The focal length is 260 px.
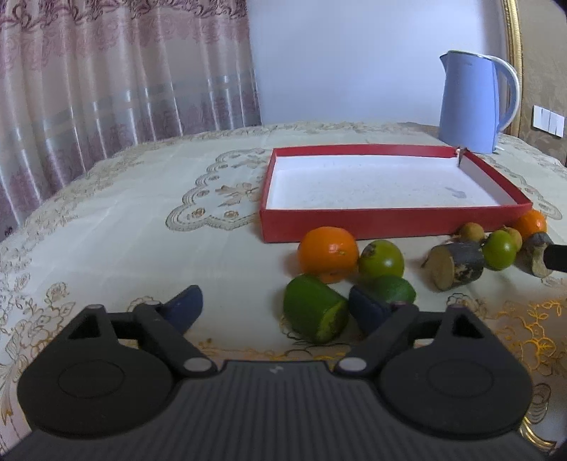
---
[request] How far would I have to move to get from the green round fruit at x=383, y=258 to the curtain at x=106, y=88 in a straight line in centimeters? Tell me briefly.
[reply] About 98.4 centimeters apart.
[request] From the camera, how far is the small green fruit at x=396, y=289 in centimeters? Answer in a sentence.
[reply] Its depth is about 14.1 centimeters.
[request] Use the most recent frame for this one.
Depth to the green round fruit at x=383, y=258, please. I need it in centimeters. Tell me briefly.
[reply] Close to 16.8 centimeters.
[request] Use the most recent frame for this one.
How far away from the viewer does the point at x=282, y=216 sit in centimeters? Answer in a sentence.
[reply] It's about 22.1 centimeters away.
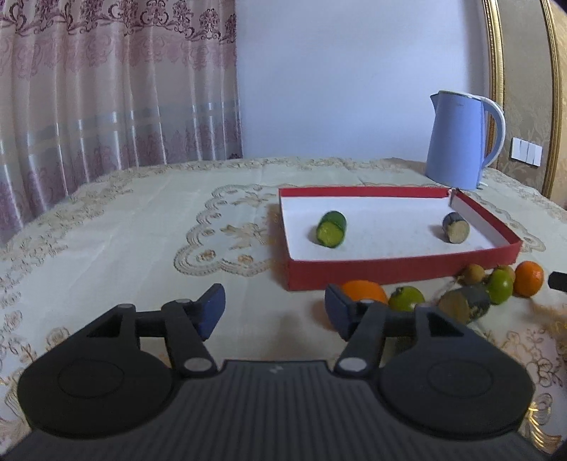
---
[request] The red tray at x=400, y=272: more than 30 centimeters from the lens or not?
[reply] No
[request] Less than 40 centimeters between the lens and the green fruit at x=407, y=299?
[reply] Yes
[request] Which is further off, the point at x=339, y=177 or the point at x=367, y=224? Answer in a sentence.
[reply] The point at x=339, y=177 is the more distant one.
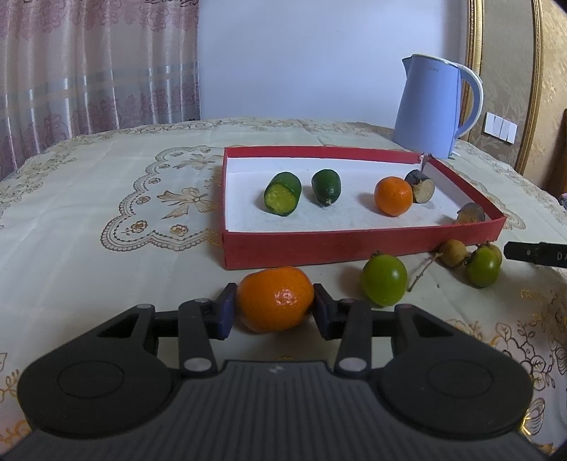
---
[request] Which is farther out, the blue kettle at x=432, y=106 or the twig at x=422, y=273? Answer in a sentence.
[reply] That's the blue kettle.
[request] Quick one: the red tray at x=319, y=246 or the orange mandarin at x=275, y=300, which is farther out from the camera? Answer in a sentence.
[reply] The red tray, it's more distant.
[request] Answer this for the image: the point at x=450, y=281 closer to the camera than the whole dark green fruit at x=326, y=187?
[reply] Yes
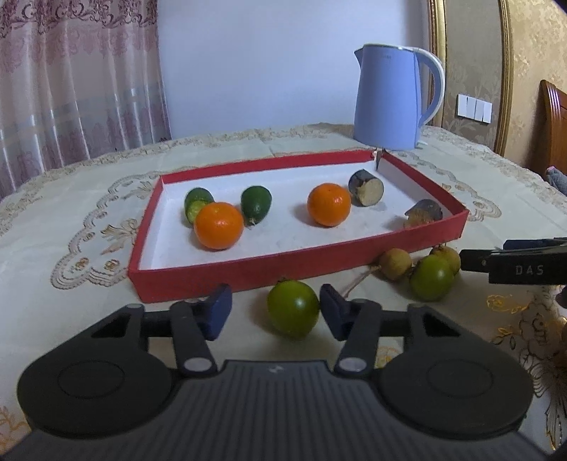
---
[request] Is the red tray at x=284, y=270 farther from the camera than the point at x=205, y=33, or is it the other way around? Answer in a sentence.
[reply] The point at x=205, y=33 is further away.
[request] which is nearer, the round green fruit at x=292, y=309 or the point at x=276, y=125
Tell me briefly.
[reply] The round green fruit at x=292, y=309.
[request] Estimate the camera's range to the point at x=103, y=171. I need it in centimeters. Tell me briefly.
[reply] Somewhere near 45.4 centimeters.
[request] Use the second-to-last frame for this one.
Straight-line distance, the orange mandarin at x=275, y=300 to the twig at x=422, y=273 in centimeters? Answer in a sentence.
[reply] I'd say 13.0 centimeters.
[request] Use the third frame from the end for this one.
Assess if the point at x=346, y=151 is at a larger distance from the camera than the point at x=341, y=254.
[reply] Yes
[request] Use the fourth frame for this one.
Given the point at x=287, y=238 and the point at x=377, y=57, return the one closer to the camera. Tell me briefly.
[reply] The point at x=287, y=238, it seems.
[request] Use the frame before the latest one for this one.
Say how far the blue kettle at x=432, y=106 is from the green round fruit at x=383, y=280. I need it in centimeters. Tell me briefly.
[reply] Close to 49.4 centimeters.
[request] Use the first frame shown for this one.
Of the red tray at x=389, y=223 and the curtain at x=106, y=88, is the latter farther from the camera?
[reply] Yes
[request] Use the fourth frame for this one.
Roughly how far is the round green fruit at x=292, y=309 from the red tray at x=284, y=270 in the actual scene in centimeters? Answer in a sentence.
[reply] It comes to 5.0 centimeters.
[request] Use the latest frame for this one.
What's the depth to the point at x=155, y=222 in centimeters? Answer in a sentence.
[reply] I'd say 25.2 centimeters.
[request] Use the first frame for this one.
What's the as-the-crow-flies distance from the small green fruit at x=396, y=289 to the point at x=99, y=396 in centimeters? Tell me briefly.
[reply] roughly 15.0 centimeters
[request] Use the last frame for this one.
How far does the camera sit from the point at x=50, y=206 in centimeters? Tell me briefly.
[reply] Roughly 33.5 centimeters from the viewpoint.
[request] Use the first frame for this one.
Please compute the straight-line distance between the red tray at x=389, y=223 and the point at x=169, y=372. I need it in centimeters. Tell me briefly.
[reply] About 20.7 centimeters apart.
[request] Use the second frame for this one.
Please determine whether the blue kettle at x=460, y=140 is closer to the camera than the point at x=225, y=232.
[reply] No
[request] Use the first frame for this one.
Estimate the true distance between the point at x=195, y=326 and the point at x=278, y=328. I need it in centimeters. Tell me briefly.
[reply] Roughly 5.7 centimeters.
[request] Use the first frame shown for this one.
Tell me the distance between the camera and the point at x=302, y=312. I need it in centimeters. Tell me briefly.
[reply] Maybe 14.3 centimeters.
